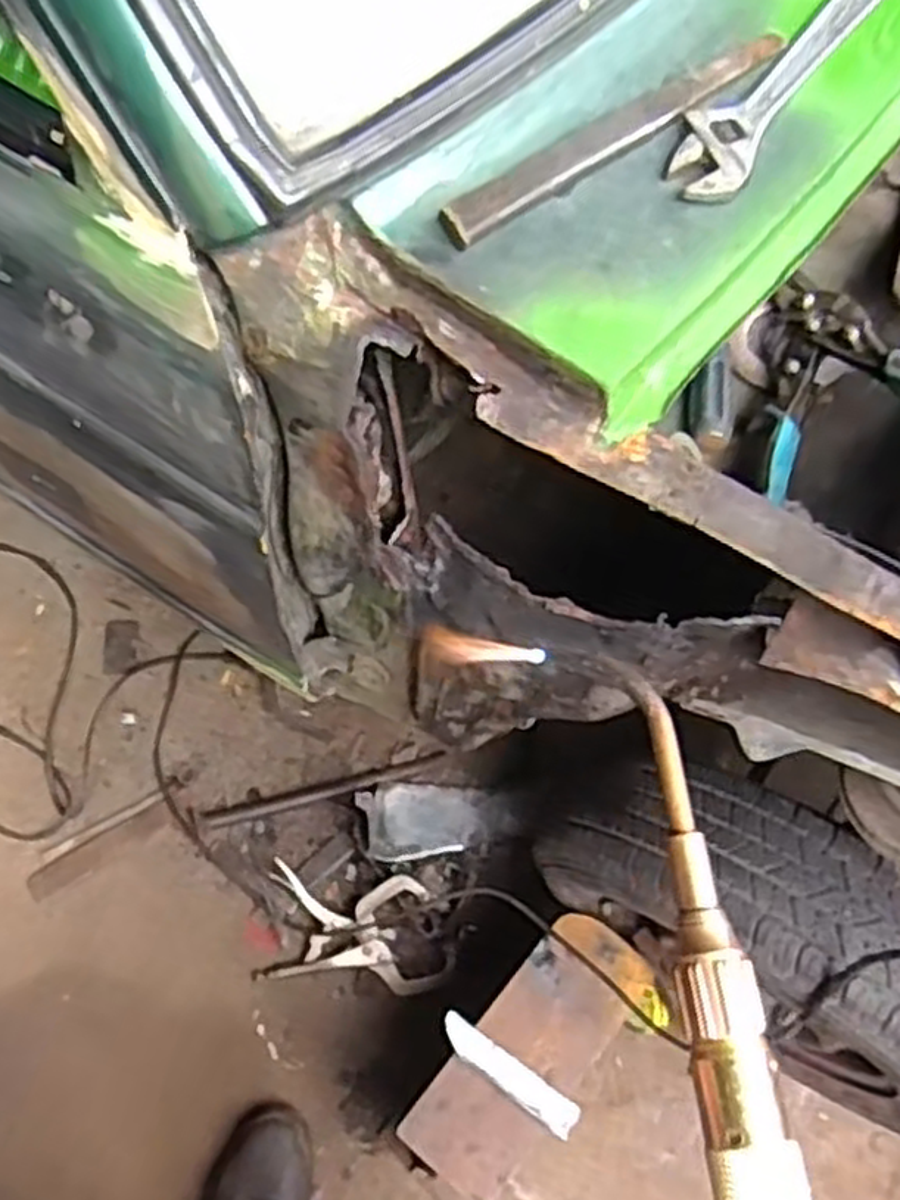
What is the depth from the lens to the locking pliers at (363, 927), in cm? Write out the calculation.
Edges: (273, 859), (448, 976)
Physical size across the line of sight ≈ 28.4 cm
Apparent size = sqrt((448 - 273)^2 + (976 - 859)^2) = 211 px
Focal length ≈ 1020 px
Depth = focal length * physical size / apparent size = 1020 * 28.4 / 211 = 137.3 cm
